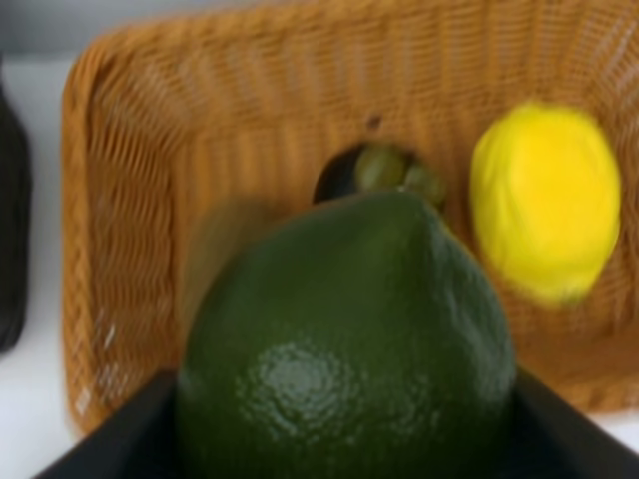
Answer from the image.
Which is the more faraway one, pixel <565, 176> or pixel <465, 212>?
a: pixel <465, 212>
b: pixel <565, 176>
a: pixel <465, 212>
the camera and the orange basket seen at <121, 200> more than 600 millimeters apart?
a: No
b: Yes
a: No
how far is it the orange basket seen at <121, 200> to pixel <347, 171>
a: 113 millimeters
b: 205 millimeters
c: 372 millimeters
a: 113 millimeters
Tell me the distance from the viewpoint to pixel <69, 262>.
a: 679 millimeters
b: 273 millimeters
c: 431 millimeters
b: 273 millimeters
